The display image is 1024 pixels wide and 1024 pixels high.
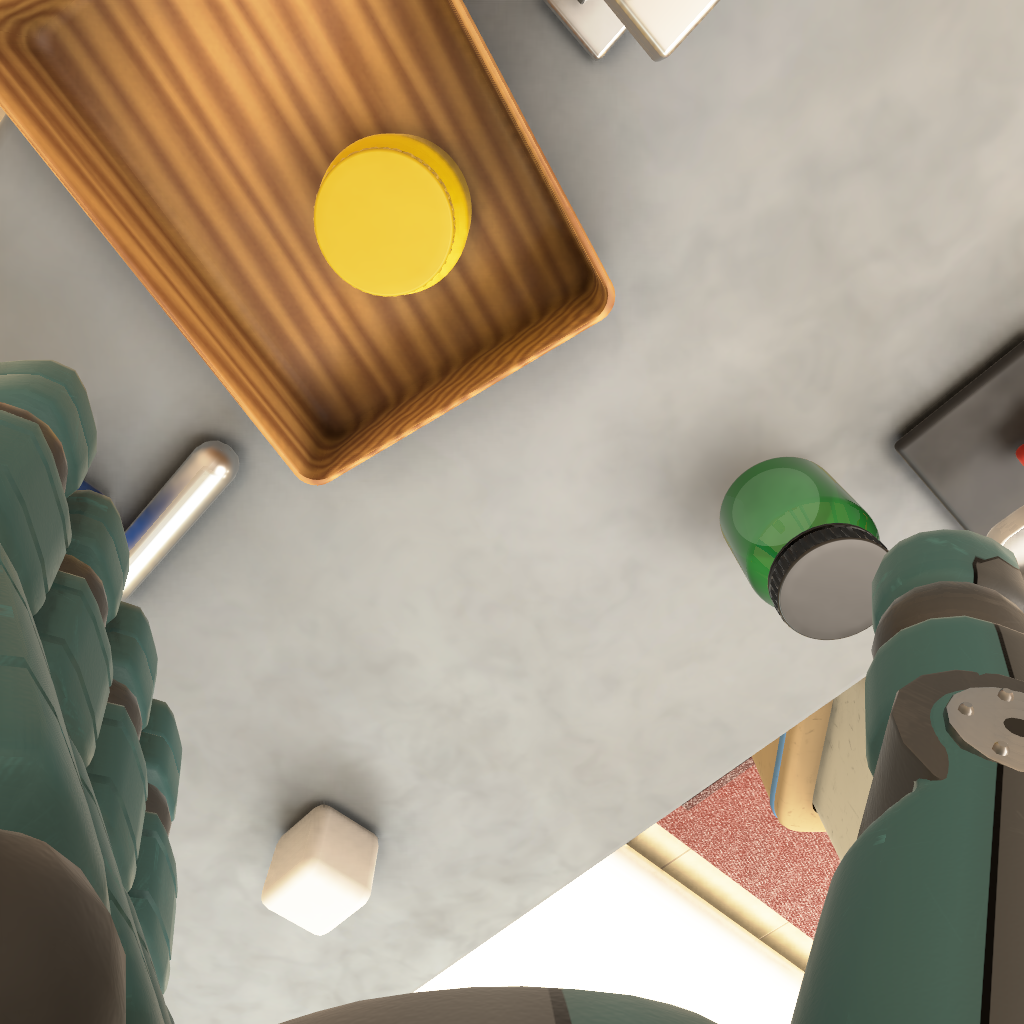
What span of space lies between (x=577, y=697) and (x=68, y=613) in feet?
1.153

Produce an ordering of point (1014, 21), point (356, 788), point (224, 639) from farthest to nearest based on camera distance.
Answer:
point (356, 788), point (224, 639), point (1014, 21)

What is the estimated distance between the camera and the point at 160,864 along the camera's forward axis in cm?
15.2

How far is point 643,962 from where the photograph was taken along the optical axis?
1639mm

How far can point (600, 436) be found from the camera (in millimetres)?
373

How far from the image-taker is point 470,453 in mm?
376

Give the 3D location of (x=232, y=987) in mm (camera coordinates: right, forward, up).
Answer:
(-203, 555, -345)

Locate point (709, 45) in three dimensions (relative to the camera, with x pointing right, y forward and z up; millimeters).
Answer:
(78, 302, 184)

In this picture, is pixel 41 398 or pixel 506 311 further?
pixel 506 311

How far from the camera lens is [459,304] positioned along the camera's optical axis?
0.341m

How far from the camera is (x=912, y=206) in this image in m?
0.329

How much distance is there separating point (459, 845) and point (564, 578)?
21.0cm

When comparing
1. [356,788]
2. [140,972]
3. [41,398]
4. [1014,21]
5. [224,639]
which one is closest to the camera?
[140,972]

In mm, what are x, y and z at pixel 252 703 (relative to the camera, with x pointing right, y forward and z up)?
(-149, 441, -110)

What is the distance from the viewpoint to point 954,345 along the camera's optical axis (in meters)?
0.357

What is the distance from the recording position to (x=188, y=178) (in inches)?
12.45

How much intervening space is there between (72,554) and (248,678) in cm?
30.8

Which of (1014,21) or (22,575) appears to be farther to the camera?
(1014,21)

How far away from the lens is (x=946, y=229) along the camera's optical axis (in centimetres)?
33.4

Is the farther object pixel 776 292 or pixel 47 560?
pixel 776 292

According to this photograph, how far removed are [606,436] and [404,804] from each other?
0.269 meters

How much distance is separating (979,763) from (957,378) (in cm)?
31.8

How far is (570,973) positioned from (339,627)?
1560 mm
